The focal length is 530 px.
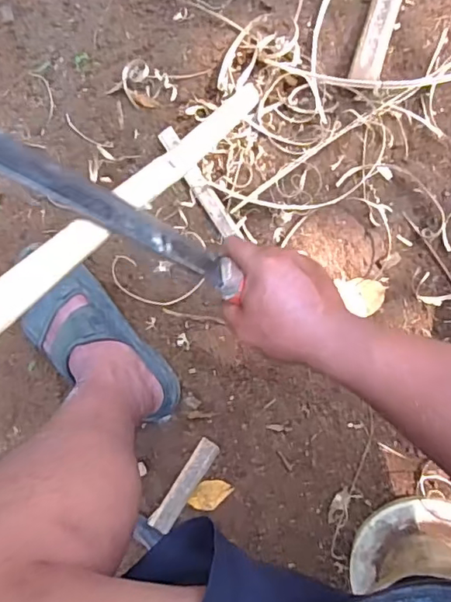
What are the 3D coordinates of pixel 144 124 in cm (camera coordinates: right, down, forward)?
(-10.9, -24.2, 72.9)

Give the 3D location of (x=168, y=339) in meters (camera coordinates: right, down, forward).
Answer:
(-0.077, 0.052, 0.750)

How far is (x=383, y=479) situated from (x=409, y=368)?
1.287 ft

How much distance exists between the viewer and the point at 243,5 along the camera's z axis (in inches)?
27.26

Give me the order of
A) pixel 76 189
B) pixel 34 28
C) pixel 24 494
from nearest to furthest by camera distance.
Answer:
pixel 76 189, pixel 24 494, pixel 34 28

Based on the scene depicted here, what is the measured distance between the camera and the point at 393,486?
0.700 m

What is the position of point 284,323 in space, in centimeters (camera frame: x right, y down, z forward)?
(4.7, 1.7, 42.1)

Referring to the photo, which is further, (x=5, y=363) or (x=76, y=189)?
(x=5, y=363)

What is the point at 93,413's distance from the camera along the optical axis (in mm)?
572

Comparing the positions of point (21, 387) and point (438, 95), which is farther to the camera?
point (21, 387)

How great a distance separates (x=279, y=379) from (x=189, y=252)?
1.141ft

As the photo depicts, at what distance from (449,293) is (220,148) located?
0.353m

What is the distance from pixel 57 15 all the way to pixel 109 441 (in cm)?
58.9

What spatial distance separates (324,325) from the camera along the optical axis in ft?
1.341

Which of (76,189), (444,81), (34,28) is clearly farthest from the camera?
(34,28)

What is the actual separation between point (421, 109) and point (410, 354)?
0.418 metres

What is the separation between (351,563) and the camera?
701 mm

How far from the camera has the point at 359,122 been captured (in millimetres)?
666

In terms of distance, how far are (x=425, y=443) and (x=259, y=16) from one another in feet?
1.877

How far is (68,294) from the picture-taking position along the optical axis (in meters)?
0.708

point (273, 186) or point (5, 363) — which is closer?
point (273, 186)

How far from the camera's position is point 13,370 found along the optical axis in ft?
2.644

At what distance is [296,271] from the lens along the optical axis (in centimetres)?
42.3
